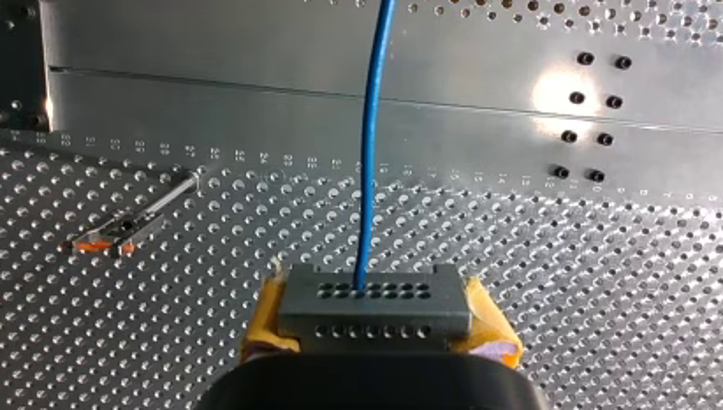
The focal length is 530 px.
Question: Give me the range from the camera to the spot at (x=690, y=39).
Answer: 0.413 m

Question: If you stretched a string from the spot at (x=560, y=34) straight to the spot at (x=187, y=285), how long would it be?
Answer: 0.373 m

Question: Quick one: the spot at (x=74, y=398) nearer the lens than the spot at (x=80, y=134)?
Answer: no

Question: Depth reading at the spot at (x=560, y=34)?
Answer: 0.412 m

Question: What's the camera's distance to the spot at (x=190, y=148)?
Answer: 0.437 m

